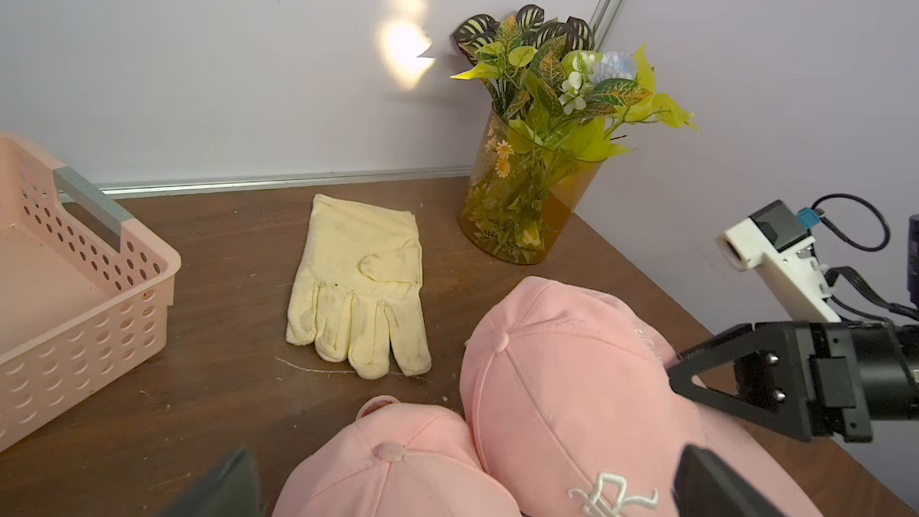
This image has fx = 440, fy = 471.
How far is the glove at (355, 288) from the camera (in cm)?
44.3
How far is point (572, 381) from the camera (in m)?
0.28
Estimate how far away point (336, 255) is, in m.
0.48
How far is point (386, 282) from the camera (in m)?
0.48
